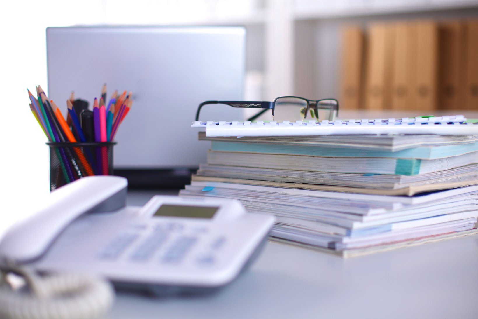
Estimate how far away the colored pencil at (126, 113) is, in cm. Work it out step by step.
Edges: (131, 99), (120, 124)
Actual span across the view ≈ 4.4 cm
Span in the image = √((131 - 120)² + (124 - 99)²) = 27 px
Focal length ≈ 420 px
Distance = focal length · actual span / span in the image = 420 · 4.4 / 27 = 68.4 cm
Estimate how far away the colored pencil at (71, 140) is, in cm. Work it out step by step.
Edges: (50, 100), (93, 175)
Actual span across the view ≈ 13.1 cm
Span in the image = √((93 - 50)² + (175 - 100)²) = 86 px
Distance = focal length · actual span / span in the image = 420 · 13.1 / 86 = 64.0 cm
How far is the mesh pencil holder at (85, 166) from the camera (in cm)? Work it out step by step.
Edges: (49, 166), (113, 166)
Actual span across the view ≈ 9.9 cm
Span in the image = 113 - 49 = 64 px
Distance = focal length · actual span / span in the image = 420 · 9.9 / 64 = 65.0 cm
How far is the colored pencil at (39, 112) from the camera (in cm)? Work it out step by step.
Edges: (28, 89), (51, 140)
Actual span across the view ≈ 8.3 cm
Span in the image = √((51 - 28)² + (140 - 89)²) = 56 px
Distance = focal length · actual span / span in the image = 420 · 8.3 / 56 = 62.3 cm
